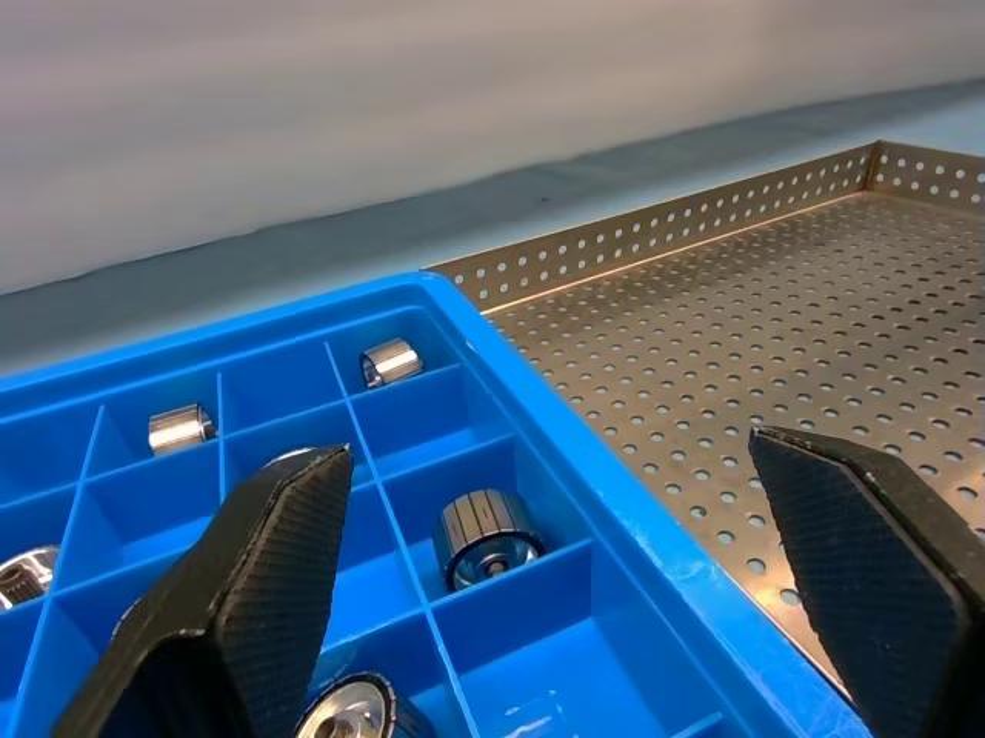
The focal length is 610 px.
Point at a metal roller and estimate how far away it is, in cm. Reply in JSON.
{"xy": [487, 537], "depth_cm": 19.8}
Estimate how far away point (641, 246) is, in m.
0.446
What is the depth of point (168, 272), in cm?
51.6
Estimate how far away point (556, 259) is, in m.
0.414
